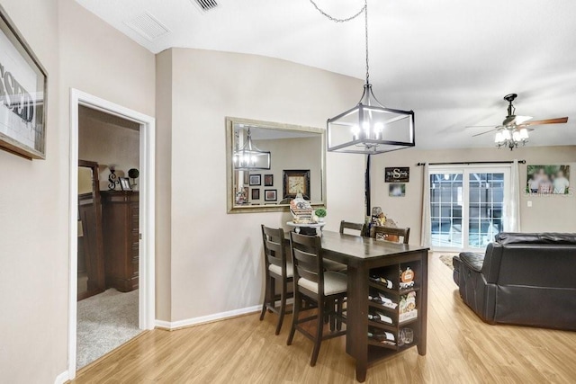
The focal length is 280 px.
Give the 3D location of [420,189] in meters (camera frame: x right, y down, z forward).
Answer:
(2.94, -0.06, 6.23)

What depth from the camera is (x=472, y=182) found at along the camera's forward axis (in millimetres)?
6148

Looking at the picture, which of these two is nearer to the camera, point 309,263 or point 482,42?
point 309,263

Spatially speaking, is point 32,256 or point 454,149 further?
point 454,149

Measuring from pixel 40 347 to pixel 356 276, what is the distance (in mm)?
1912

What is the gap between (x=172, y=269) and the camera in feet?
8.60

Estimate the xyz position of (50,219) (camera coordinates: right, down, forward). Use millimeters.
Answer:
(-1486, 175, 1760)

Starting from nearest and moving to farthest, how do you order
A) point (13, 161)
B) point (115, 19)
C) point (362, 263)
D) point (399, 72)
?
point (13, 161)
point (362, 263)
point (115, 19)
point (399, 72)

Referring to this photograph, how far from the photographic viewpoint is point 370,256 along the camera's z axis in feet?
6.12

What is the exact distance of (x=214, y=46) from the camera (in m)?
2.72

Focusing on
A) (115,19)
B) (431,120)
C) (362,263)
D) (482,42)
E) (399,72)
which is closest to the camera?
(362,263)

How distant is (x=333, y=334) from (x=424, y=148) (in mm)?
5265

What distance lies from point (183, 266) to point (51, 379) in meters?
1.12

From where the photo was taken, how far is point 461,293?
132 inches

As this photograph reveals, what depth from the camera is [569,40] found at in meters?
2.59

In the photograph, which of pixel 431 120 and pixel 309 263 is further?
pixel 431 120

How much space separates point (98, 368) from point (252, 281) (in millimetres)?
1406

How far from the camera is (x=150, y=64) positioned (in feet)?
8.77

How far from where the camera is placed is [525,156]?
19.5 ft

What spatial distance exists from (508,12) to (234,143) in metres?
2.57

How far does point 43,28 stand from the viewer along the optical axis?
1634 millimetres

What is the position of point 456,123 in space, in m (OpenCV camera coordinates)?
(3.08, -1.25, 5.13)

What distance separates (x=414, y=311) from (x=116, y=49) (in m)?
3.16
